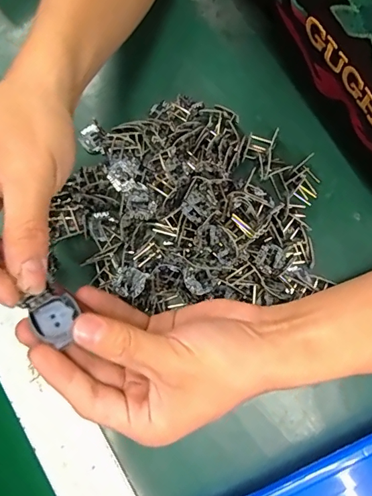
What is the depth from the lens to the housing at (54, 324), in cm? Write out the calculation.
Edge pixels: (58, 292), (58, 350)
Real size across the view ≈ 3.1 cm
Apparent size = 350 - 292 = 58 px
Focal length ≈ 440 px
Depth = focal length * real size / apparent size = 440 * 3.1 / 58 = 23.5 cm
